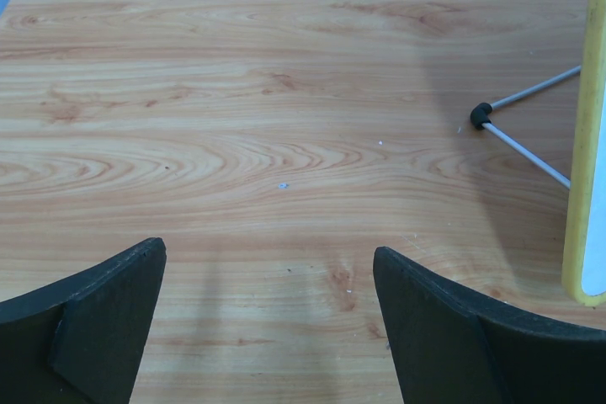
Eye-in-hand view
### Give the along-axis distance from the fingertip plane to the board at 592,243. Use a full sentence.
The forward distance from the fingertips along the approach axis to the board at 592,243 is 0.011 metres.

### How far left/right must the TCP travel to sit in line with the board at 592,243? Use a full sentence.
The left/right gap between the gripper fingers and the board at 592,243 measures 0.144 metres right.

